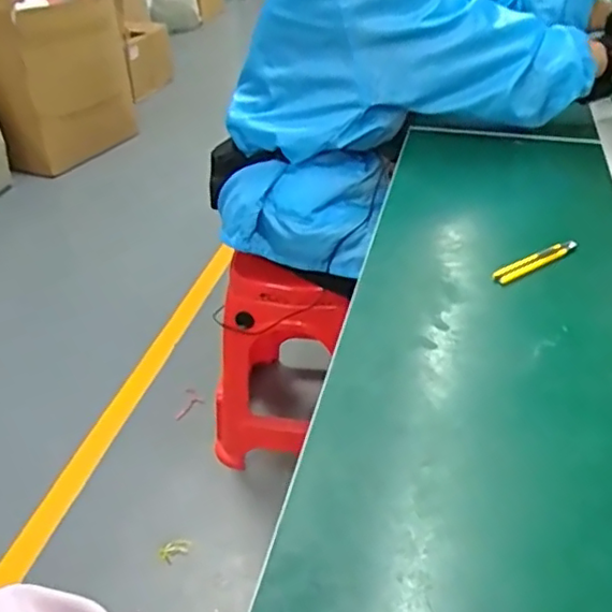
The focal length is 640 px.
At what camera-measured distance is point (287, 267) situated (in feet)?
3.81

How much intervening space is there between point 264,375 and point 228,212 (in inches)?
25.06

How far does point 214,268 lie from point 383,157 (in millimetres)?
1015

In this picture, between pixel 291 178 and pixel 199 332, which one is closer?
pixel 291 178

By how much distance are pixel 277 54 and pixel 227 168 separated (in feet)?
0.84

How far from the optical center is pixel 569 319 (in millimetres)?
636

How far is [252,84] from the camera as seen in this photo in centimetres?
111.1

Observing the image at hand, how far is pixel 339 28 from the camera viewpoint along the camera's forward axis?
0.99 meters

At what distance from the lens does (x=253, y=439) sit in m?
1.41

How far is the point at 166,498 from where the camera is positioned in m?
1.47

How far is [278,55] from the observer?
41.75 inches

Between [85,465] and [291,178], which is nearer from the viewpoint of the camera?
[291,178]

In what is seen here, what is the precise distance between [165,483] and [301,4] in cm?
104.5

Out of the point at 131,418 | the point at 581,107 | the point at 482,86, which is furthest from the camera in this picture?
the point at 131,418

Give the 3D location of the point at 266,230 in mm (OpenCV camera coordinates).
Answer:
(-68, -132, 1125)

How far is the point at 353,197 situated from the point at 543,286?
1.686 ft

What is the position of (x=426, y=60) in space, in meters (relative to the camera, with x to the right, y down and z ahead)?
(0.182, -0.370, 0.973)

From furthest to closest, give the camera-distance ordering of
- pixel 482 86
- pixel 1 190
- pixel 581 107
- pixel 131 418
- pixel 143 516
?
pixel 1 190 > pixel 131 418 > pixel 143 516 > pixel 581 107 > pixel 482 86

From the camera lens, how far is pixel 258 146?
1.09m

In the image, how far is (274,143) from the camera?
106.8 cm

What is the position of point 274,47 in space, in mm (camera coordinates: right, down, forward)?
(-52, -426, 1063)

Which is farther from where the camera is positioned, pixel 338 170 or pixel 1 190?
pixel 1 190

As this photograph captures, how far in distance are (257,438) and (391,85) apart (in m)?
0.79
